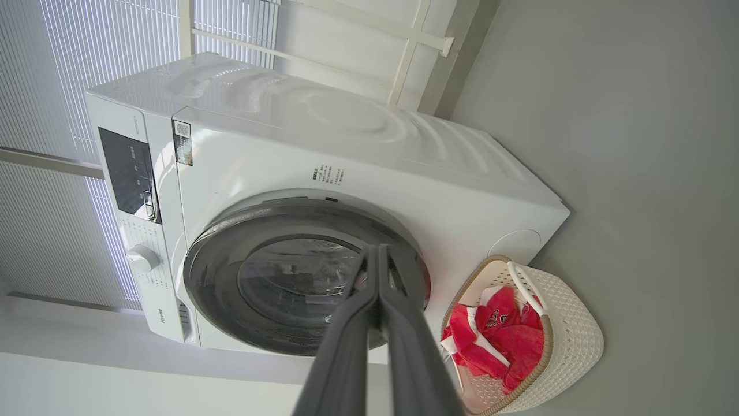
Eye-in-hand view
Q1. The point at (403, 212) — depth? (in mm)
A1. Estimated at 505 mm.

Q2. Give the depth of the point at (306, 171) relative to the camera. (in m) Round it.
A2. About 0.45 m from the camera.

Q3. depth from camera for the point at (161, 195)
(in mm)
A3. Roughly 473 mm.

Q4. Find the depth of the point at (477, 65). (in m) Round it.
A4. About 1.06 m from the camera.

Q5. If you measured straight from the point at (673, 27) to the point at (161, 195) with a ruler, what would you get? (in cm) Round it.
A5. About 86 cm apart.

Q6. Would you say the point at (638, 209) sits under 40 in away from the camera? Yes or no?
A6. yes

